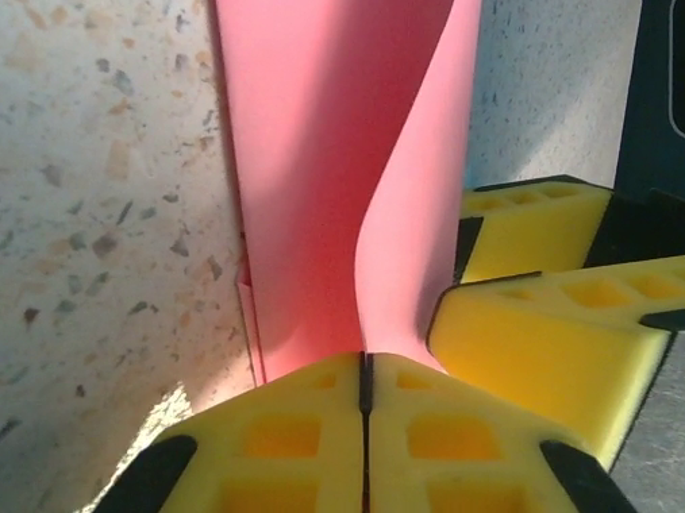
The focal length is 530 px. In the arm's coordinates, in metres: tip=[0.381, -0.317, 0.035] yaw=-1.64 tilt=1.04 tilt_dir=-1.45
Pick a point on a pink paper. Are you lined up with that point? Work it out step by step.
Pink paper: pixel (349, 0)
Where the gripper would land if lowered vertically: (300, 354)
Offset right in the image ≈ 0.010 m
Offset up in the image ≈ 0.064 m
Image right, in the arm's axes = (cos(yaw), sin(yaw)) = (cos(-1.64), sin(-1.64)) = (-0.069, -0.998)
Image up, in the arm's axes = (-sin(yaw), cos(yaw)) = (0.998, -0.069)
Move = offset right × image right + offset up × image up = 0.010 × (-0.069, -0.998) + 0.064 × (0.998, -0.069) = (0.063, -0.014) m
Target = tip + move = (0.381, -0.317) + (0.063, -0.014) = (0.444, -0.331) m
Distance to move = √(0.063² + (-0.014)²) = 0.065 m
Lined up (within 0.02 m)? 0.065 ≥ 0.02, so no
